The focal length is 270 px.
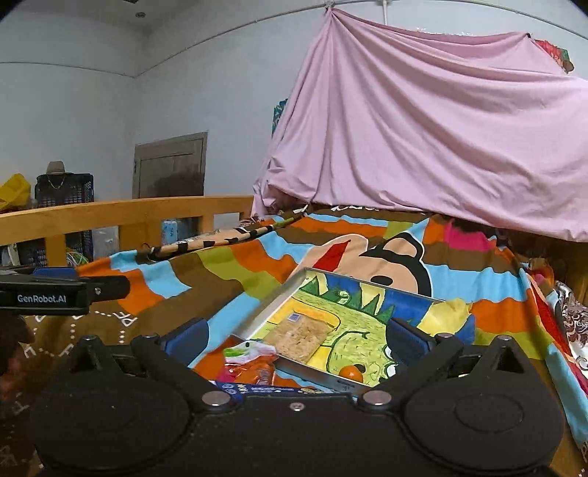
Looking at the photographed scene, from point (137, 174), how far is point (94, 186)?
0.386 m

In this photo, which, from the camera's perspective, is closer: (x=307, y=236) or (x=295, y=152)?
(x=307, y=236)

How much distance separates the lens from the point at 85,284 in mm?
140

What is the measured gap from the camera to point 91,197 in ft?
5.227

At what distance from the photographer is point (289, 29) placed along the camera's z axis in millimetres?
1102

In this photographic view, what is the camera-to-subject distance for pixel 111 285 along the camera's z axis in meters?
0.173

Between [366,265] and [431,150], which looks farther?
[431,150]

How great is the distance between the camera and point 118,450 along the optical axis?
0.106 ft

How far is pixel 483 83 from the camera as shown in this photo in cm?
54.9

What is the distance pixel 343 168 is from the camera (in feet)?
2.978

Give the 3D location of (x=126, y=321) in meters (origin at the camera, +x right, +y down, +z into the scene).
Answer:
(-0.237, 0.095, 0.320)

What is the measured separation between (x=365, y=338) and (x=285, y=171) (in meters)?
0.652

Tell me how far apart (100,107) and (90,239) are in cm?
108.6

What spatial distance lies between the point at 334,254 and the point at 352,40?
0.937 m

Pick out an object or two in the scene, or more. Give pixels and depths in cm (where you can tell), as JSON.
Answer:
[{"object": "rolled striped cloth", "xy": [221, 239], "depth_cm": 66.0}, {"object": "metal tray", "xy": [270, 314], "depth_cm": 48.1}, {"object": "orange round snack", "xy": [351, 372], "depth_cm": 32.4}, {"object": "green label", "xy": [250, 361], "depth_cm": 33.6}, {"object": "blue packet", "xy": [257, 388]}]

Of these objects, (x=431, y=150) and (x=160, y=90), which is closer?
(x=431, y=150)

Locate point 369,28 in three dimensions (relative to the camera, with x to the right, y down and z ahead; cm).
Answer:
(29.4, -91.9, 81.6)

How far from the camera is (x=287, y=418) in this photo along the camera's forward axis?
0.051 m
